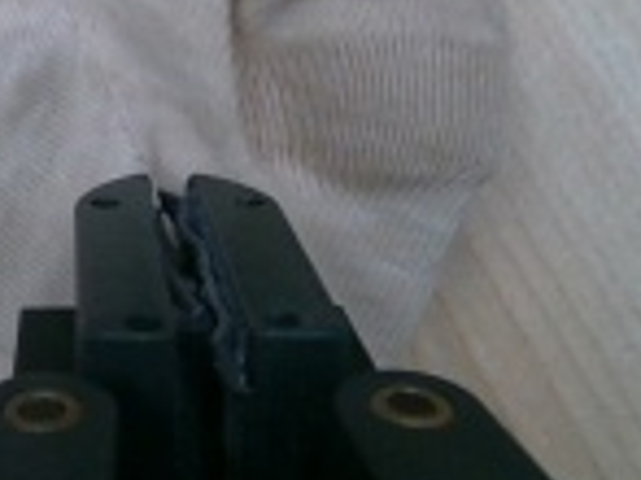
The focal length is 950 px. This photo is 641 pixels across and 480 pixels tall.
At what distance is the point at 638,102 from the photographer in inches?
4.92

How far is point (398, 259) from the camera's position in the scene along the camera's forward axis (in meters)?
0.12

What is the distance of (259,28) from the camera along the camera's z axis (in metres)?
0.12

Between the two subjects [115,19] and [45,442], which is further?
[115,19]

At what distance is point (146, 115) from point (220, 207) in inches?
1.45

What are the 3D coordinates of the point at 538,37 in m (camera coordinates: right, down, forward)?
(0.026, -0.025, 0.124)

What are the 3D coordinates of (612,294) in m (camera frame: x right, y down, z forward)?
(0.033, 0.006, 0.124)

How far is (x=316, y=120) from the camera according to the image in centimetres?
12.0

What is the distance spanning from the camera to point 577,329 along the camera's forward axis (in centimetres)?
12.3

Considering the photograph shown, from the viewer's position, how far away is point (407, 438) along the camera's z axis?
0.07m

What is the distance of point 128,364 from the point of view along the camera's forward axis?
6.6 centimetres

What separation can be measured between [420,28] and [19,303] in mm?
60

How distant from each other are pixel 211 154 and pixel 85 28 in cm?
2.3

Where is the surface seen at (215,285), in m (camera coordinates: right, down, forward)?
(-0.009, 0.004, 0.077)

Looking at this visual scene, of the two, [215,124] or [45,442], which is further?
[215,124]

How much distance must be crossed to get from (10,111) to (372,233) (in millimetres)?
48

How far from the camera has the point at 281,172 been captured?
12.0 cm

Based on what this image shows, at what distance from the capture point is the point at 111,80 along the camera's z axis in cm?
11.7

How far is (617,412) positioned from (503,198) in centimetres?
2.8
